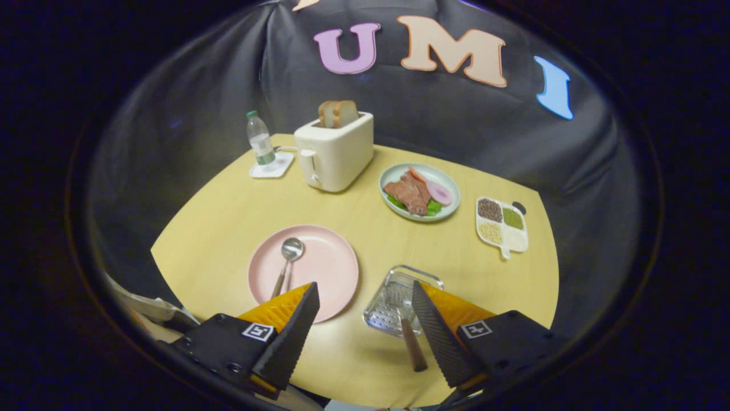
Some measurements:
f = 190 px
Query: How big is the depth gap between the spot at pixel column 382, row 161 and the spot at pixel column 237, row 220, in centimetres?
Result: 16.5 cm
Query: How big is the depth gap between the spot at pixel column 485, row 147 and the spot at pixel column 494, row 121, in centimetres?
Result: 8.7 cm
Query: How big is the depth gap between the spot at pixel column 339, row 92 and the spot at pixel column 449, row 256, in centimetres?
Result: 24.2 cm
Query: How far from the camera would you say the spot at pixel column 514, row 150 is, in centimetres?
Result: 45.4 cm
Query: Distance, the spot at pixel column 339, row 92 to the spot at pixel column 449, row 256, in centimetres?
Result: 73.2 cm
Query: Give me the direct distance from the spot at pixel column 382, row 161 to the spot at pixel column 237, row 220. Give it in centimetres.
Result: 46.2 cm
